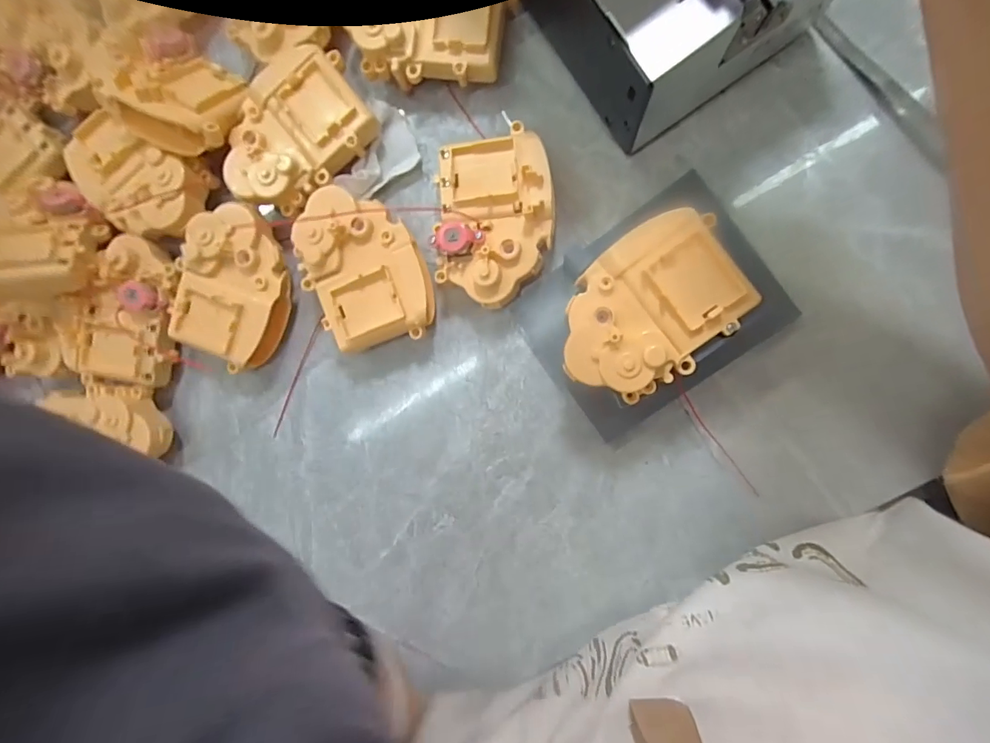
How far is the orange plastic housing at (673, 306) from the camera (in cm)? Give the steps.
Edge pixels: (565, 372), (741, 270)
Physical size ≈ 10.5 cm
Apparent size = √((741 − 565)² + (372 − 270)²) = 203 px
Focal length ≈ 460 px
Depth = focal length × physical size / apparent size = 460 × 10.5 / 203 = 23.8 cm
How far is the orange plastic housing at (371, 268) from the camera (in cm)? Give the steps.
Edge pixels: (318, 188), (394, 339)
Physical size ≈ 10.8 cm
Apparent size = √((394 − 318)² + (339 − 188)²) = 169 px
Depth = focal length × physical size / apparent size = 460 × 10.8 / 169 = 29.4 cm
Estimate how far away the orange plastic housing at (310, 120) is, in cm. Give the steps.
Edge pixels: (228, 189), (346, 79)
Physical size ≈ 10.3 cm
Apparent size = √((346 − 228)² + (189 − 79)²) = 161 px
Depth = focal length × physical size / apparent size = 460 × 10.3 / 161 = 29.4 cm
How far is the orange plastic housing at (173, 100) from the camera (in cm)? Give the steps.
Edge pixels: (97, 94), (247, 94)
Physical size ≈ 9.5 cm
Apparent size = 247 − 97 = 150 px
Depth = focal length × physical size / apparent size = 460 × 9.5 / 150 = 29.1 cm
